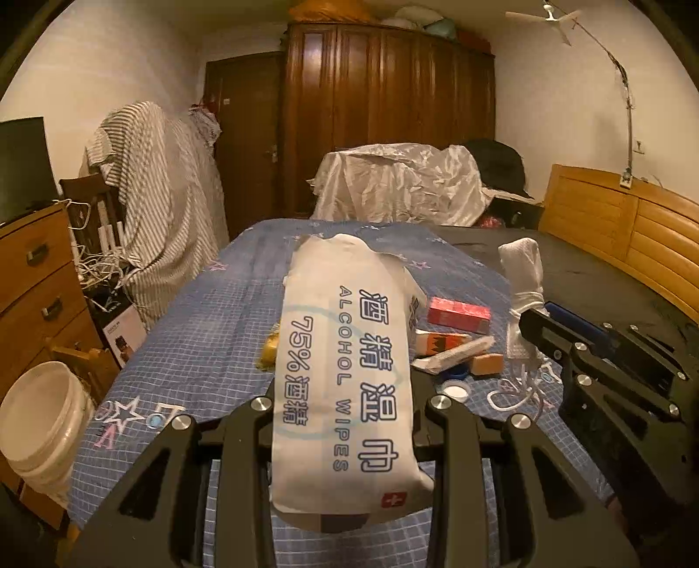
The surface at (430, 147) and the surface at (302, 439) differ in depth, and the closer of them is the surface at (302, 439).
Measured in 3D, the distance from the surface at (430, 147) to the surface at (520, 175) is 0.75 m.
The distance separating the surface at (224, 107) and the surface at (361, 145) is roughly 1.50 m.
